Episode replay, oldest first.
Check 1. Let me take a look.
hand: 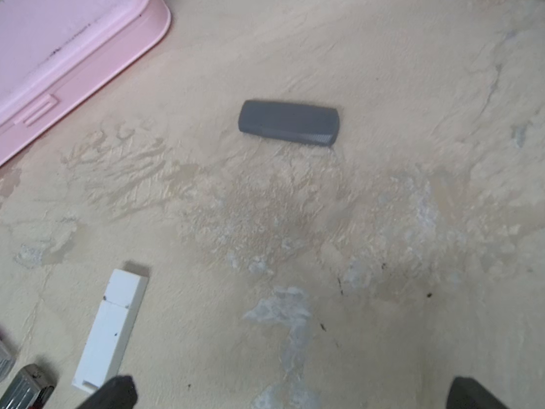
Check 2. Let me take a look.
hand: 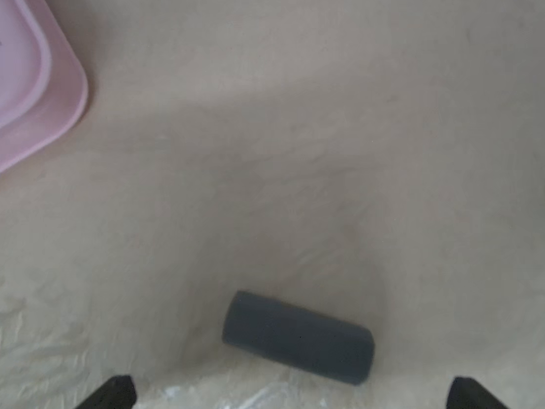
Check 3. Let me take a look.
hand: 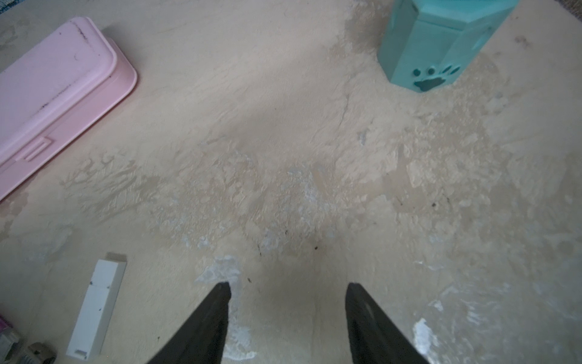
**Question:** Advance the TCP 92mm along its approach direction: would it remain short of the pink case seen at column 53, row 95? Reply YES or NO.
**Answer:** YES

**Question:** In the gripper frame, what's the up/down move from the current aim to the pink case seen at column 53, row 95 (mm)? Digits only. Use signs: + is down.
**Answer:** -71

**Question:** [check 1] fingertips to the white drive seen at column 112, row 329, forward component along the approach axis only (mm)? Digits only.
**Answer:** 62

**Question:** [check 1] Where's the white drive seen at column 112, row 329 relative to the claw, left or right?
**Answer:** left

